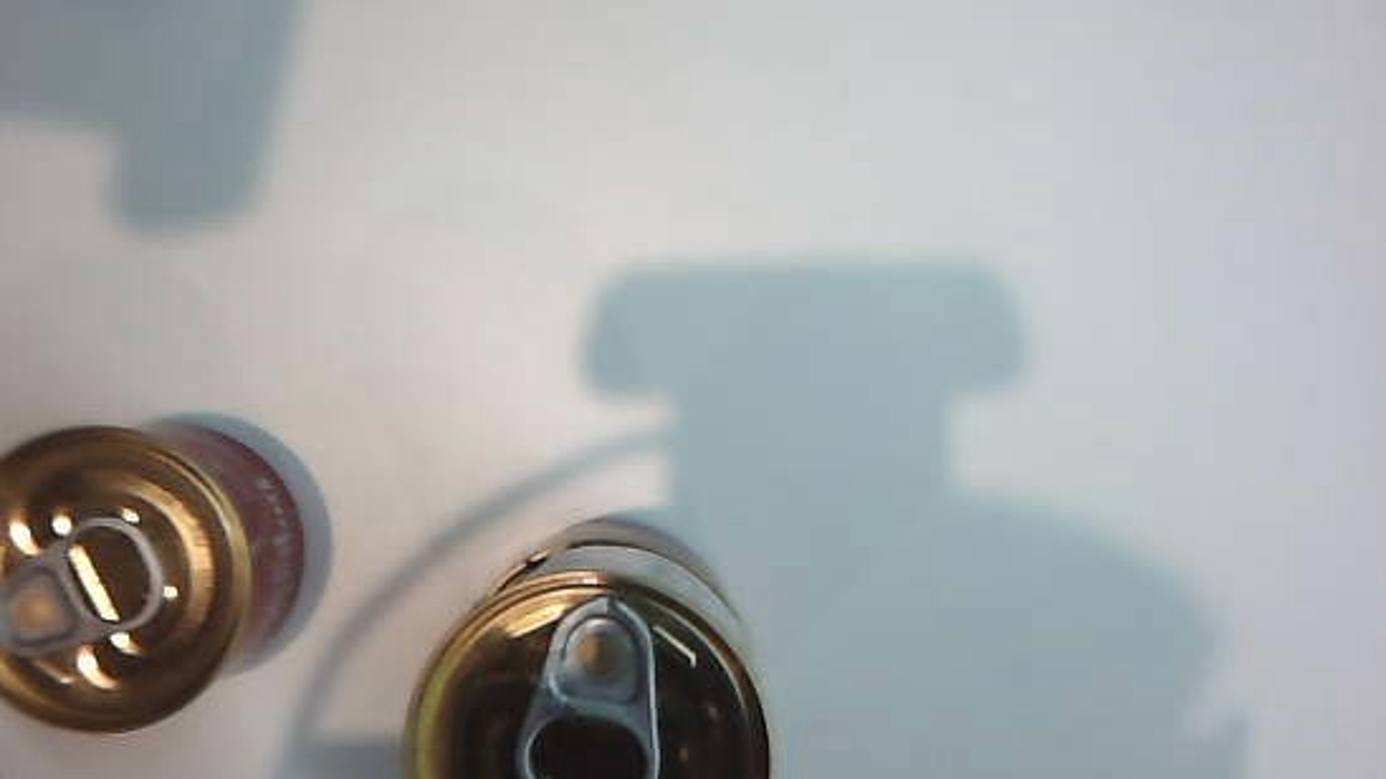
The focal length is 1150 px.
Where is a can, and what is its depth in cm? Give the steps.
Location: (127, 562)
Endpoints: (125, 428), (125, 729)
Size in the image = 729 − 428 = 301 px
Real size ≈ 5.3 cm
Distance from the camera = focal length × real size / size in the image = 1150 × 5.3 / 301 = 20.2 cm
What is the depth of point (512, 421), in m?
0.238
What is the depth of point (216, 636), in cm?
20.5
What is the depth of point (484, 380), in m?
0.238
